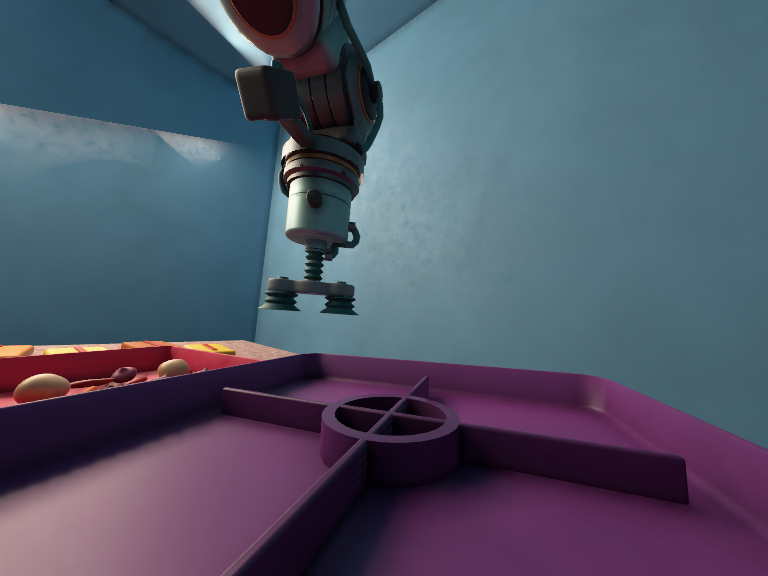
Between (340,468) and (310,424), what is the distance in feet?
0.38

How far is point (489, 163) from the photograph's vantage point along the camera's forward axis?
39.55 inches

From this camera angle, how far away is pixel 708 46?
2.244 feet

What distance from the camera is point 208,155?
1.70 metres

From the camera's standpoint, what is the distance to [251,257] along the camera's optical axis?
1.91 m

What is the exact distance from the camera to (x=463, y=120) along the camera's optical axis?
109.5 centimetres

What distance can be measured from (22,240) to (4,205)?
0.15 m

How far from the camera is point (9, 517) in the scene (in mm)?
132

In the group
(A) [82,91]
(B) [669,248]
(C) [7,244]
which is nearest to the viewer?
(B) [669,248]

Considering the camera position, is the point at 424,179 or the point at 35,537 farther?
the point at 424,179

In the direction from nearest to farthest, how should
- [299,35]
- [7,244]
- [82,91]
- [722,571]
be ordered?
[722,571]
[299,35]
[7,244]
[82,91]

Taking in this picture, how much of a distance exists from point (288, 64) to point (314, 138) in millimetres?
60

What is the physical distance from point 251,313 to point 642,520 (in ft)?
6.78

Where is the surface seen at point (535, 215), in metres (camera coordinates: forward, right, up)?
(0.885, 0.498, 0.238)

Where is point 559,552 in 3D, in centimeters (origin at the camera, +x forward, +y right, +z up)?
(12.1, 7.9, -11.8)

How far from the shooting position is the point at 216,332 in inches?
68.23

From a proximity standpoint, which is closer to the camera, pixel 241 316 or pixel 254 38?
pixel 254 38

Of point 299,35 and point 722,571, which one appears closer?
point 722,571

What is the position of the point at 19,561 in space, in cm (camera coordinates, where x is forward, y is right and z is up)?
(10.9, -14.7, -11.1)

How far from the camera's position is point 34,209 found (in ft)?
3.86

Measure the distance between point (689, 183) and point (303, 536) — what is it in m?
1.04

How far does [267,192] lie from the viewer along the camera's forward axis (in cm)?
200.5

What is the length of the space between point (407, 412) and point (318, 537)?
0.499ft
